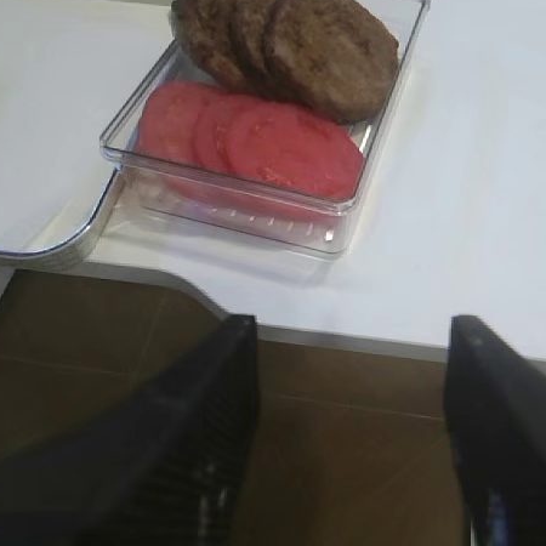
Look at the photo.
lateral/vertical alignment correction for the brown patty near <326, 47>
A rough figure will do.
16 mm to the left, 42 mm up

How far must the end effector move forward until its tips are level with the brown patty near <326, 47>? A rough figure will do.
roughly 268 mm

